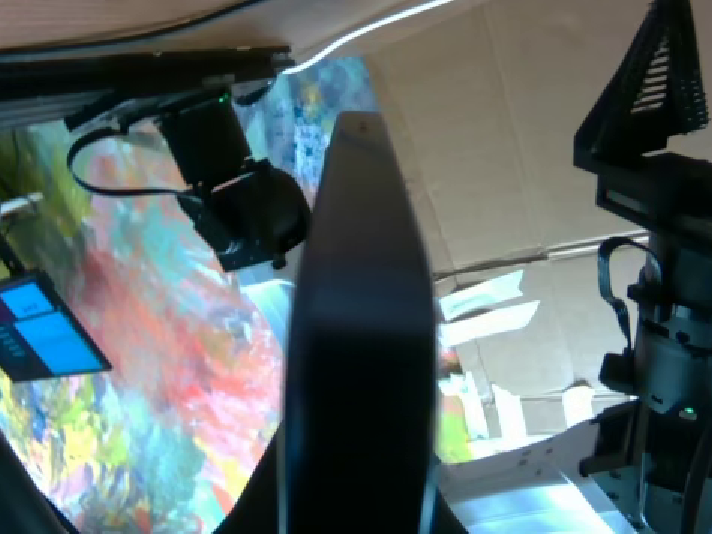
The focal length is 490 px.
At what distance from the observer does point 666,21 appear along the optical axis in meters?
0.245

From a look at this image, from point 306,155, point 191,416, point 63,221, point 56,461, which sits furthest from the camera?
point 56,461

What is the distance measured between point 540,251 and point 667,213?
700 millimetres

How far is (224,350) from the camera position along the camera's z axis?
137.0cm

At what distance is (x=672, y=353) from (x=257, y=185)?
0.940ft

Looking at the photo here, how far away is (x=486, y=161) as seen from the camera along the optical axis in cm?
88.0

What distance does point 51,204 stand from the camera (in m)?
1.391

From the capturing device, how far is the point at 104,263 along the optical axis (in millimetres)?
1410

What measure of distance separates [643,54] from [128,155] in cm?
124.0

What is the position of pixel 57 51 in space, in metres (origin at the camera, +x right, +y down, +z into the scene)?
(-0.152, -0.109, 0.236)

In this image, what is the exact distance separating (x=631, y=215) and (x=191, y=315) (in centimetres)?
127.6

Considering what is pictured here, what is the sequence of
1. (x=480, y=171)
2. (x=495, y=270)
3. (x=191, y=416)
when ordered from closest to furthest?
1. (x=480, y=171)
2. (x=495, y=270)
3. (x=191, y=416)

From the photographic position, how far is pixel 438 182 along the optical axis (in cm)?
92.8

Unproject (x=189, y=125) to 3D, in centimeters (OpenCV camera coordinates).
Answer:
(-12.8, -10.9, 36.5)

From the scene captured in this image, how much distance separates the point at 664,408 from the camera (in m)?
0.275

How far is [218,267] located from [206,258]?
0.129 feet

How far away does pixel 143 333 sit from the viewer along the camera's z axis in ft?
4.833

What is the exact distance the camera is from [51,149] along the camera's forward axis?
1.304m

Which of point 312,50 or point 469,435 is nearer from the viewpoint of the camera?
point 312,50

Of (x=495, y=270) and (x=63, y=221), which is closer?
(x=495, y=270)

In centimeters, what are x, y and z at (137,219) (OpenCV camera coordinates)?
(-60.1, -13.0, 129.5)

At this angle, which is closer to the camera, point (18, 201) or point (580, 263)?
point (580, 263)

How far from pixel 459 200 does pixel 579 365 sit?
15.84 inches
